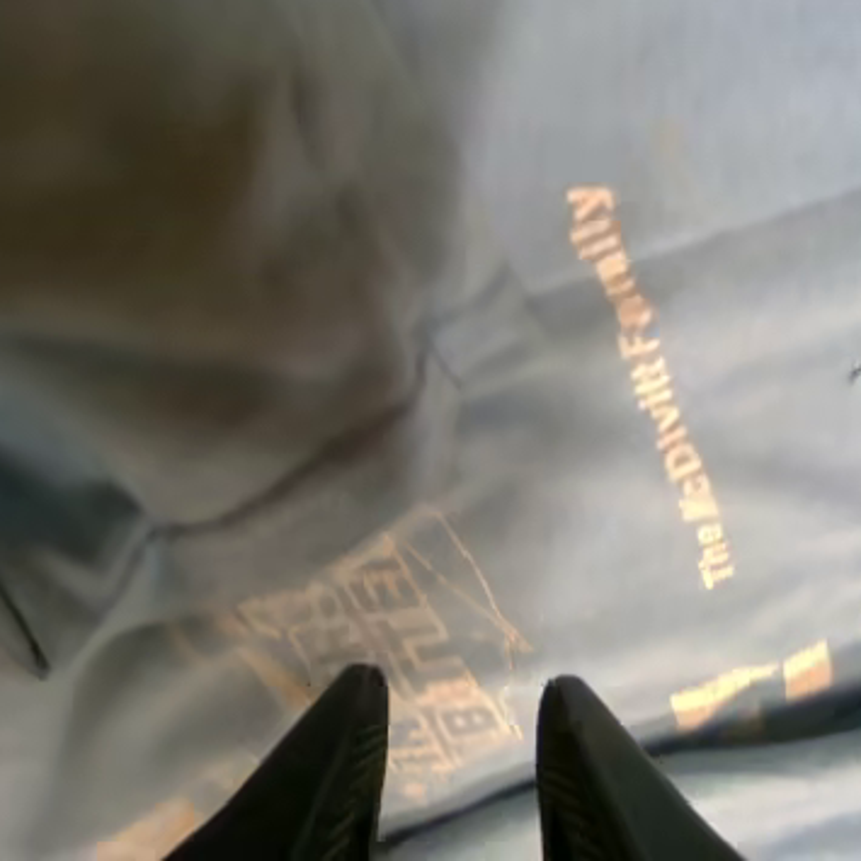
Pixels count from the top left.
Query: Report the distance the shirt at (779, 282) lies ahead of the fingertips along the gripper's heading. A rough figure will do.
Result: about 0.07 meters
Query: up or down, tool frame, gripper line to the shirt at (779, 282), how far
A rough figure will do.
Result: up by 0.03 meters
Query: Sideways move to line up with the shirt at (779, 282), please. A rough figure will do.
Result: right by 0.06 meters
